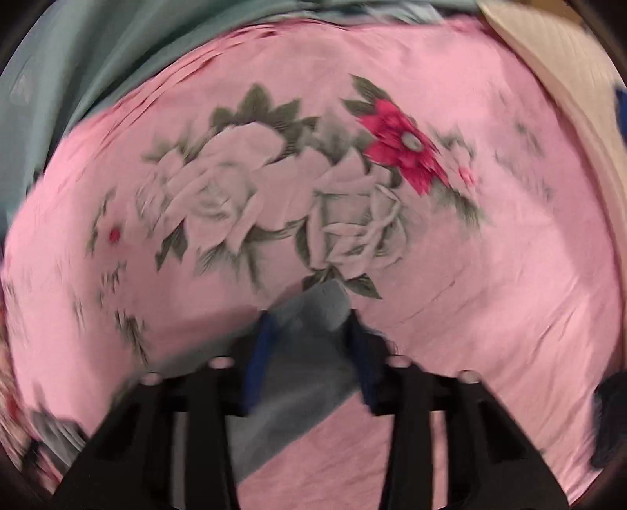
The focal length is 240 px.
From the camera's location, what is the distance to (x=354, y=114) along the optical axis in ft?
0.515

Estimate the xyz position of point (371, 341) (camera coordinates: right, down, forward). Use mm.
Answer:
(25, 34, 90)

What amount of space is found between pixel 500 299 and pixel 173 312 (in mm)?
220

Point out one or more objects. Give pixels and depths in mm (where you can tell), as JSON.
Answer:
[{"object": "pink sheet", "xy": [470, 275], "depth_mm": 128}, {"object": "cream fabric", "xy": [568, 98]}, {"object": "pants", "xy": [314, 353], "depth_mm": 128}]

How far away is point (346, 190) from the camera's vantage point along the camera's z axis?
0.476 feet

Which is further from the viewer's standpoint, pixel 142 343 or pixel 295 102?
pixel 295 102

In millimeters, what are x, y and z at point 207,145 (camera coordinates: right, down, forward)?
(-82, -89, 165)

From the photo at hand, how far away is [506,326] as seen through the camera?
0.117m

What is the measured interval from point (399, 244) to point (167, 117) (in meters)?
0.236

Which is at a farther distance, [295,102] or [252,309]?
[295,102]

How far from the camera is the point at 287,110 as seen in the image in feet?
0.533

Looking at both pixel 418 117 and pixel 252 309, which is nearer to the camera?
pixel 252 309

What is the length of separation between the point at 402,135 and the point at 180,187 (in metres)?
0.170

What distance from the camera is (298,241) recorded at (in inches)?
5.55

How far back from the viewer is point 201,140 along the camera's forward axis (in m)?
0.167

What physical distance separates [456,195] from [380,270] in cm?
8.0

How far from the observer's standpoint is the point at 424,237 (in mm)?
135

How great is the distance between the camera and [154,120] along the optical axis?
0.180m
